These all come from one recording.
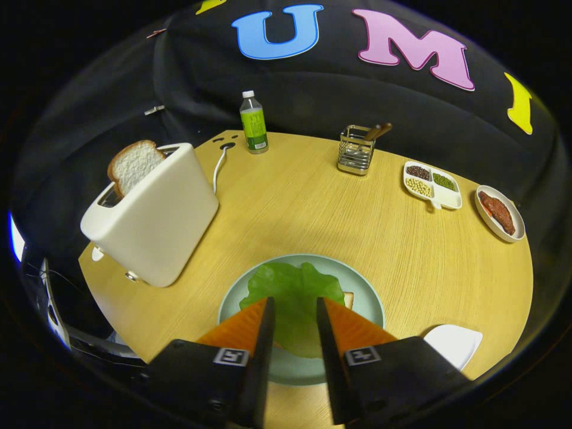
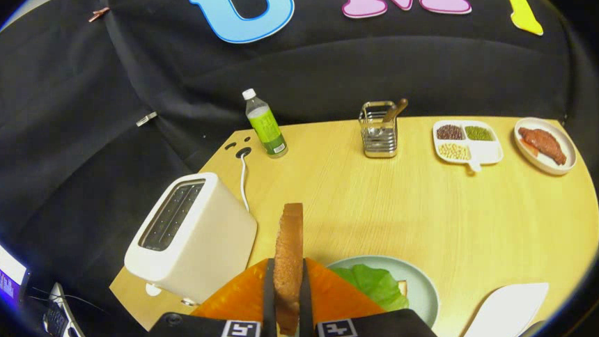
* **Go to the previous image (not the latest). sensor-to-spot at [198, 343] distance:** 66 mm
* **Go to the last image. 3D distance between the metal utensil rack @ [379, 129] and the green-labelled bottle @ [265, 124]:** 283 mm
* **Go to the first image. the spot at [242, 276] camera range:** 236 mm
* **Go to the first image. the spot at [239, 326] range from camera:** 96 mm
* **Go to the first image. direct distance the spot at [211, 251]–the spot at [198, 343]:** 257 mm
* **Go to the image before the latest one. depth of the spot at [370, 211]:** 352 mm
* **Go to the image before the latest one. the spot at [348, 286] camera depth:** 233 mm
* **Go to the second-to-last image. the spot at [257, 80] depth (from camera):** 549 mm
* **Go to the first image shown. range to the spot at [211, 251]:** 309 mm
